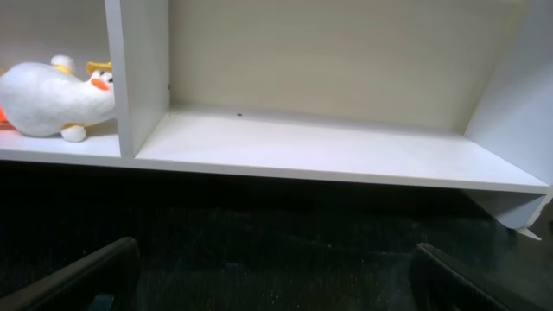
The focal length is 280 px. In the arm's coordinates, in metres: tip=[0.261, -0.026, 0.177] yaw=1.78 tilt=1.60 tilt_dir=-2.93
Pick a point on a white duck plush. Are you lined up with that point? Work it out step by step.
White duck plush: at (54, 99)
Going straight down, the gripper lands: below the picture
Error right in the picture ~ -0.227 m
Error up in the picture ~ 0.203 m
Picture right, in the arm's axes = (cos(yaw), sin(yaw)) = (cos(1.78), sin(1.78)) = (-0.208, 0.978)
Picture up, in the arm's axes = (-sin(yaw), cos(yaw)) = (-0.978, -0.208)
Move = error right * picture right + error up * picture up = -0.227 * (-0.208, 0.978) + 0.203 * (-0.978, -0.208) = (-0.151, -0.264) m
New position = tip + move = (0.261, -0.026) + (-0.151, -0.264) = (0.110, -0.290) m
Distance to move = sqrt((-0.151)**2 + (-0.264)**2) = 0.304 m
Lined up (within 0.02 m)? 0.304 >= 0.02, so no
